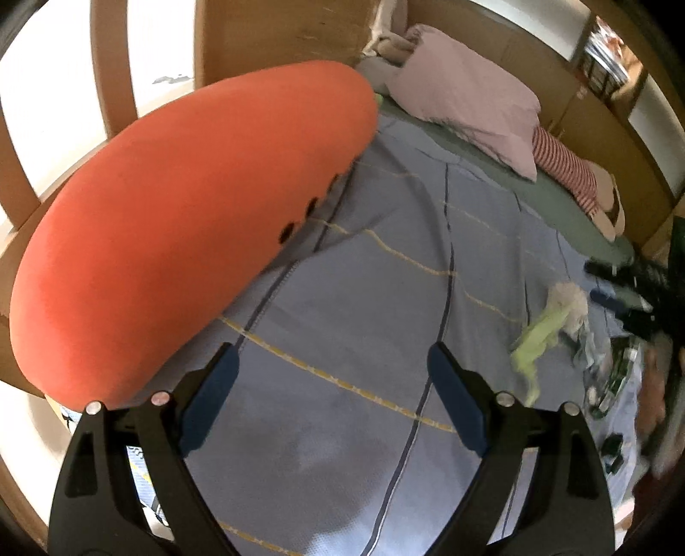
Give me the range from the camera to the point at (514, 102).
518 millimeters

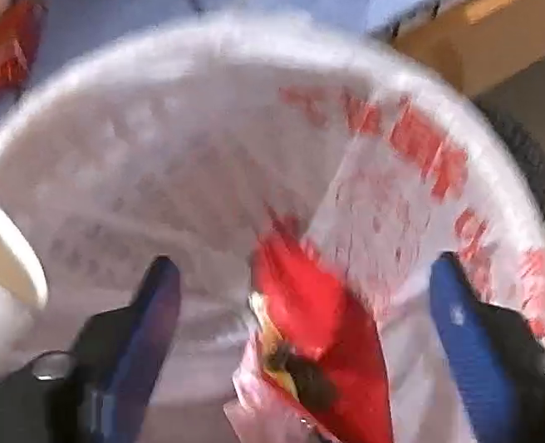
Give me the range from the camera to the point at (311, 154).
286 millimeters

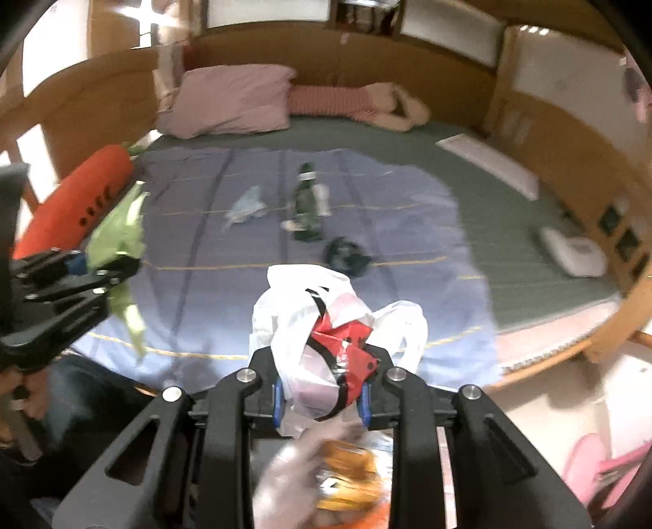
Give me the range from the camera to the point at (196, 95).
738 millimeters

